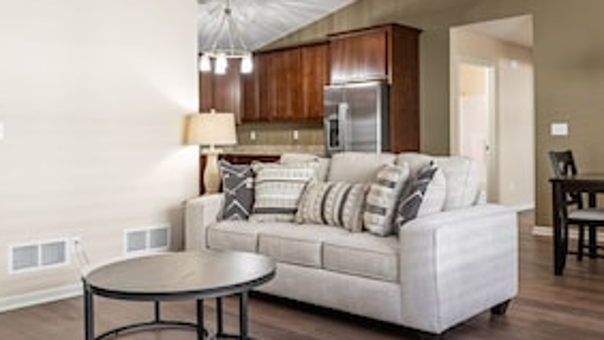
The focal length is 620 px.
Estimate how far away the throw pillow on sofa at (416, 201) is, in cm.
331.2
